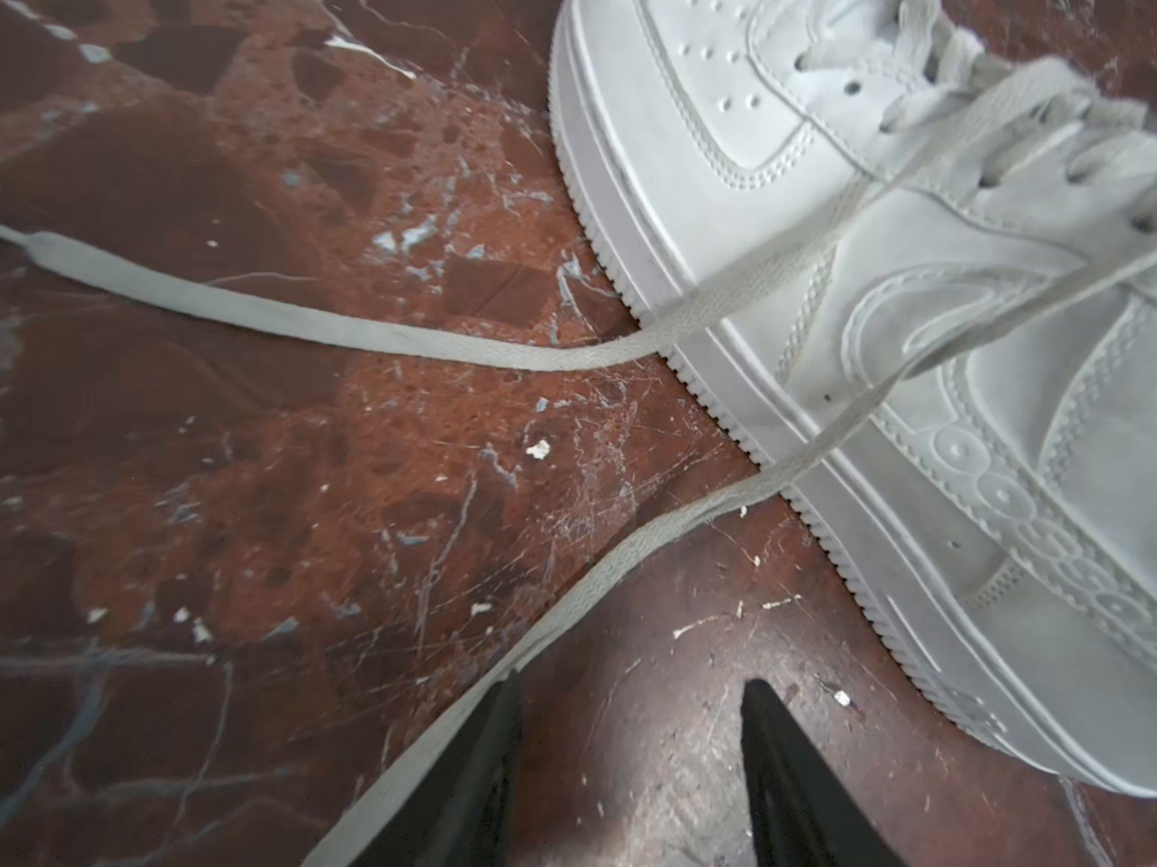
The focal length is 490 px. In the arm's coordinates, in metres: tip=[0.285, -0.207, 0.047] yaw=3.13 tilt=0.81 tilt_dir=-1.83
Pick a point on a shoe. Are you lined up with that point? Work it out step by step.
Shoe: at (996, 333)
Spot straight below the gripper: (588, 680)
Error right in the picture ≈ 0.064 m
Error up in the picture ≈ 0.065 m
Picture right, in the arm's axes = (cos(yaw), sin(yaw)) = (cos(3.13), sin(3.13)) = (-1.000, 0.012)
Picture up, in the arm's axes = (-sin(yaw), cos(yaw)) = (-0.012, -1.000)
Move = error right × picture right + error up × picture up = 0.064 × (-1.000, 0.012) + 0.065 × (-0.012, -1.000) = (-0.065, -0.064) m
New position = tip + move = (0.285, -0.207) + (-0.065, -0.064) = (0.220, -0.271) m
Distance to move = √((-0.065)² + (-0.064)²) = 0.091 m
Lined up (within 0.02 m)? 0.091 ≥ 0.02, so no
